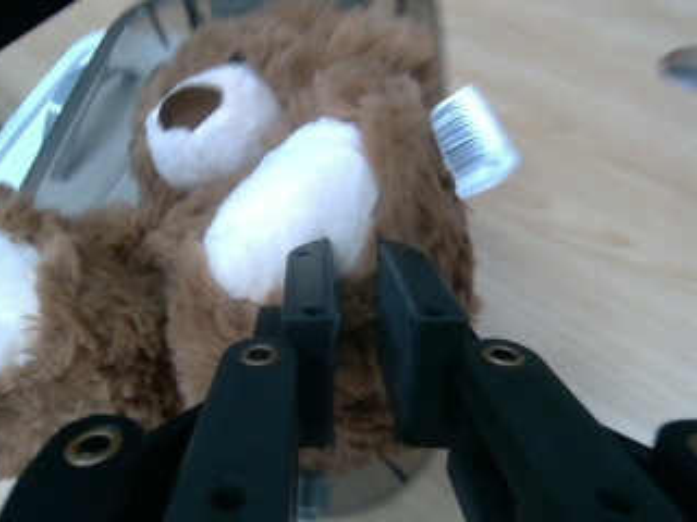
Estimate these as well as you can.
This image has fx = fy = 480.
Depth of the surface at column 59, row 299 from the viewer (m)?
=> 0.12 m
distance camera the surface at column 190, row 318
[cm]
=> 11 cm
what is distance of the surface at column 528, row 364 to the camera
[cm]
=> 7 cm
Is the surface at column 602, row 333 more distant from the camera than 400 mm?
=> No
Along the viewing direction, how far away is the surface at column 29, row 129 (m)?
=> 0.39 m
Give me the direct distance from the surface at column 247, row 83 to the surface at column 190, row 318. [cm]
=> 12 cm
